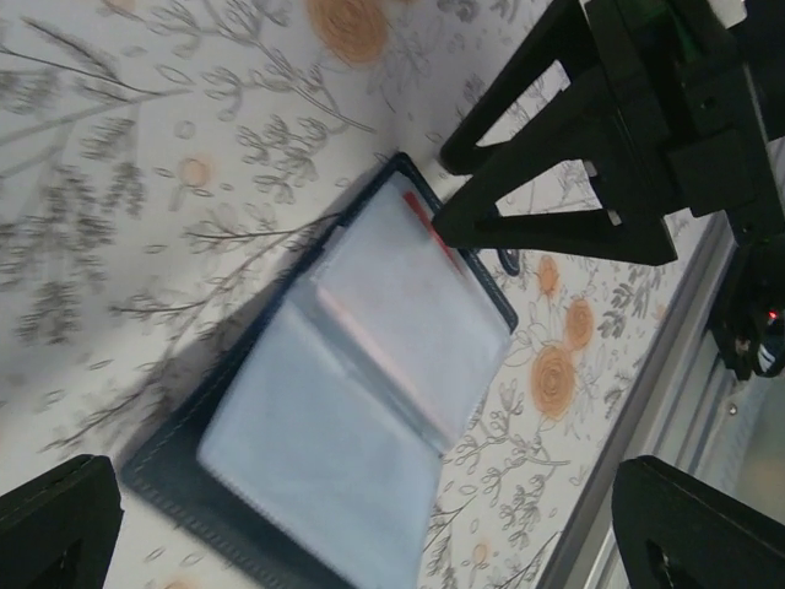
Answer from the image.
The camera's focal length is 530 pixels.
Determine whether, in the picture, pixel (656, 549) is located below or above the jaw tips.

Below

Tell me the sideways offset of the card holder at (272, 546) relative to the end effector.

Left by 3.1cm

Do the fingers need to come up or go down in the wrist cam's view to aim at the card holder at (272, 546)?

Down

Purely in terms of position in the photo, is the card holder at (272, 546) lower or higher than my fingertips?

Lower

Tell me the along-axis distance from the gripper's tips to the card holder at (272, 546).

About 5.4cm

